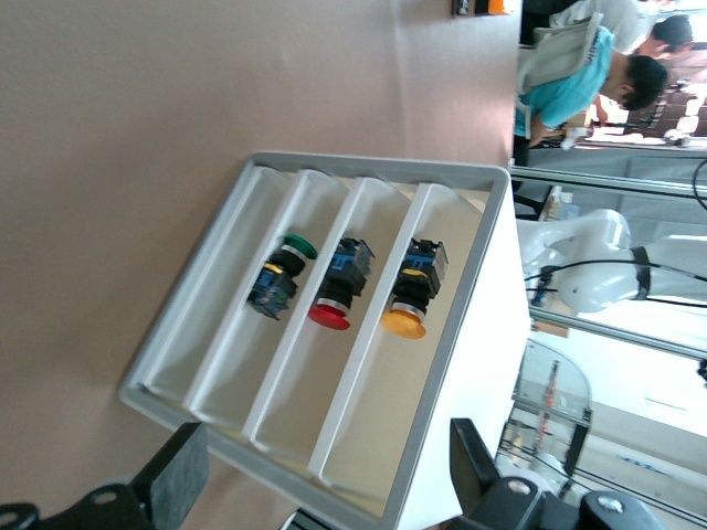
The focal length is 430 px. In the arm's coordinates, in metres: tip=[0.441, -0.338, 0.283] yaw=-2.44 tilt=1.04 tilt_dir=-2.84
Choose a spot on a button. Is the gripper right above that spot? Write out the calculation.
Button: at (407, 301)
Where the gripper would land: (6, 271)
Gap right in the picture ≈ 0.171 m
Gap up in the picture ≈ -0.039 m
Picture right, in the arm's axes = (cos(yaw), sin(yaw)) = (cos(-2.44), sin(-2.44)) = (-0.764, -0.645)
Picture up, in the arm's axes = (-sin(yaw), cos(yaw)) = (0.645, -0.764)
Move = gap right × picture right + gap up × picture up = 0.171 × (-0.764, -0.645) + (-0.039) × (0.645, -0.764) = (-0.156, -0.080) m
Goal = tip + move = (0.441, -0.338) + (-0.156, -0.080) = (0.285, -0.418) m
Distance to move = √((-0.156)² + (-0.080)²) = 0.175 m
Lined up (within 0.02 m)? 0.175 ≥ 0.02, so no
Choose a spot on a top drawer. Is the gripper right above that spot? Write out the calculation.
Top drawer: at (436, 387)
Where the gripper would land: (6, 271)
Gap right in the picture ≈ 0.118 m
Gap up in the picture ≈ -0.063 m
Picture right, in the arm's axes = (cos(yaw), sin(yaw)) = (cos(-2.44), sin(-2.44)) = (-0.764, -0.645)
Picture up, in the arm's axes = (-sin(yaw), cos(yaw)) = (0.645, -0.764)
Move = gap right × picture right + gap up × picture up = 0.118 × (-0.764, -0.645) + (-0.063) × (0.645, -0.764) = (-0.131, -0.028) m
Goal = tip + move = (0.441, -0.338) + (-0.131, -0.028) = (0.310, -0.366) m
Distance to move = √((-0.131)² + (-0.028)²) = 0.134 m
Lined up (within 0.02 m)? 0.134 ≥ 0.02, so no
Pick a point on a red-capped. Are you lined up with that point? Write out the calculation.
Red-capped: at (336, 299)
Where the gripper would land: (6, 271)
Gap right in the picture ≈ 0.158 m
Gap up in the picture ≈ -0.047 m
Picture right, in the arm's axes = (cos(yaw), sin(yaw)) = (cos(-2.44), sin(-2.44)) = (-0.764, -0.645)
Picture up, in the arm's axes = (-sin(yaw), cos(yaw)) = (0.645, -0.764)
Move = gap right × picture right + gap up × picture up = 0.158 × (-0.764, -0.645) + (-0.047) × (0.645, -0.764) = (-0.151, -0.066) m
Goal = tip + move = (0.441, -0.338) + (-0.151, -0.066) = (0.290, -0.404) m
Distance to move = √((-0.151)² + (-0.066)²) = 0.165 m
Lined up (within 0.02 m)? 0.165 ≥ 0.02, so no
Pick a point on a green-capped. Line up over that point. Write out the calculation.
Green-capped: at (281, 276)
Where the gripper would land: (6, 271)
Gap right in the picture ≈ 0.161 m
Gap up in the picture ≈ -0.042 m
Picture right, in the arm's axes = (cos(yaw), sin(yaw)) = (cos(-2.44), sin(-2.44)) = (-0.764, -0.645)
Picture up, in the arm's axes = (-sin(yaw), cos(yaw)) = (0.645, -0.764)
Move = gap right × picture right + gap up × picture up = 0.161 × (-0.764, -0.645) + (-0.042) × (0.645, -0.764) = (-0.150, -0.072) m
Goal = tip + move = (0.441, -0.338) + (-0.150, -0.072) = (0.291, -0.410) m
Distance to move = √((-0.150)² + (-0.072)²) = 0.166 m
Already lined up (within 0.02 m)? 0.166 ≥ 0.02, so no
